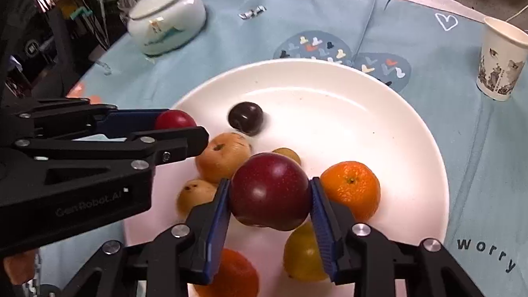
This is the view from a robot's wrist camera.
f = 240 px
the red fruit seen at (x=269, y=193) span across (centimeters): 3.7
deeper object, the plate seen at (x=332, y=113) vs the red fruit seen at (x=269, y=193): plate
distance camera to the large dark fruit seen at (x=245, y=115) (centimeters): 21.1
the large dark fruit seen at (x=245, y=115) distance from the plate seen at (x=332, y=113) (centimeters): 8.0
